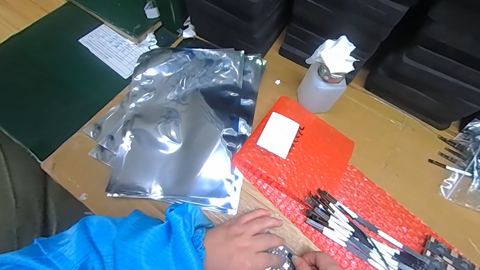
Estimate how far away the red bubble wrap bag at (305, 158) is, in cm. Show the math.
Opposite edges: (256, 126), (338, 184)
Physical size ≈ 16.4 cm
Size in the image = √((338 − 256)² + (184 − 126)²) = 100 px
Focal length ≈ 220 px
Depth = focal length × physical size ÷ size in the image = 220 × 16.4 ÷ 100 = 36.1 cm
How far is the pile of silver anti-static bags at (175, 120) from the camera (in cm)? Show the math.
Opposite edges: (85, 130), (251, 130)
Physical size ≈ 29.1 cm
Size in the image = 251 − 85 = 166 px
Depth = focal length × physical size ÷ size in the image = 220 × 29.1 ÷ 166 = 38.6 cm
